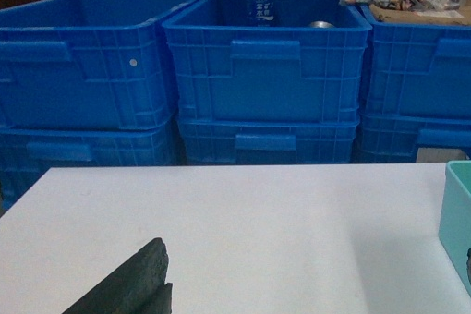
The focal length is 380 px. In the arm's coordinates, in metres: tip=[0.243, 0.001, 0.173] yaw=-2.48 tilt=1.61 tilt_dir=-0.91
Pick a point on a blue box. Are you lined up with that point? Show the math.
Blue box: at (466, 196)
Going straight down, the gripper lands: below the image
Offset right in the image ≈ 0.170 m
Offset up in the image ≈ 0.234 m
Image right, in the arm's axes = (cos(yaw), sin(yaw)) = (cos(-2.48), sin(-2.48)) = (-0.789, -0.614)
Image up, in the arm's axes = (-sin(yaw), cos(yaw)) = (0.614, -0.789)
Move = offset right × image right + offset up × image up = 0.170 × (-0.789, -0.614) + 0.234 × (0.614, -0.789) = (0.010, -0.289) m
Target = tip + move = (0.243, 0.001) + (0.010, -0.289) = (0.253, -0.288) m
Length of the move = √(0.010² + (-0.289)²) = 0.289 m
Lined up (within 0.02 m)? 0.289 ≥ 0.02, so no
